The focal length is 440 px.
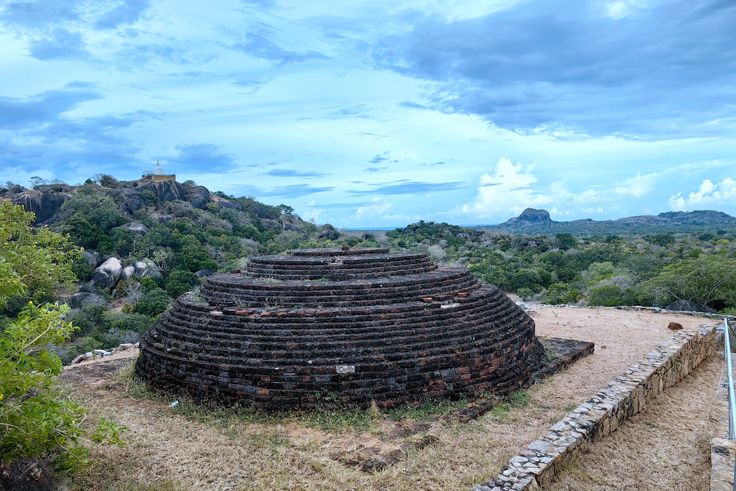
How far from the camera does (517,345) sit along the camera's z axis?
27.2 ft

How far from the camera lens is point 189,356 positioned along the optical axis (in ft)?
24.4

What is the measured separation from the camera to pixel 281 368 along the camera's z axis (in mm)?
6777

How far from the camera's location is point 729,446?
5.57 meters

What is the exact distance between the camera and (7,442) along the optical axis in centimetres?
415

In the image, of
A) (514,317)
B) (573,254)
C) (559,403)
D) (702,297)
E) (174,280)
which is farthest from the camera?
(573,254)

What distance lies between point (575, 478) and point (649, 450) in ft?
5.81

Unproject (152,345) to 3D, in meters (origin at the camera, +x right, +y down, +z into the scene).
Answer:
(-4.14, 1.92, 8.38)

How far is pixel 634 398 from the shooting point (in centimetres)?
743

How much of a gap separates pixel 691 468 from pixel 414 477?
12.5 ft

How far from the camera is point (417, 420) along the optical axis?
21.4ft

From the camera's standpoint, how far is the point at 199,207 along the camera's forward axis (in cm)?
4625

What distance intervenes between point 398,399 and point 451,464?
5.08ft

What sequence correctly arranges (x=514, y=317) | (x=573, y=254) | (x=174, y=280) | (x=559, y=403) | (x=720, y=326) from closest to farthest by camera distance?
(x=559, y=403) → (x=514, y=317) → (x=720, y=326) → (x=174, y=280) → (x=573, y=254)

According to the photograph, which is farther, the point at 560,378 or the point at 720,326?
the point at 720,326

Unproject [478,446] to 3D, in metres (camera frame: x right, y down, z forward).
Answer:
(1.49, 2.72, 5.89)

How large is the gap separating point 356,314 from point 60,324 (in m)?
4.28

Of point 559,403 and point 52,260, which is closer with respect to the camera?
point 559,403

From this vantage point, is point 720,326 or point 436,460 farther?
point 720,326

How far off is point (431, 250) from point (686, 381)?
90.9 ft

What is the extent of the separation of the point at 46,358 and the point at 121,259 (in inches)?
1073

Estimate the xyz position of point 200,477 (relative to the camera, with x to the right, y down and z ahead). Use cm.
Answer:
(-199, 276, 520)

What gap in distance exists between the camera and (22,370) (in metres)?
4.13
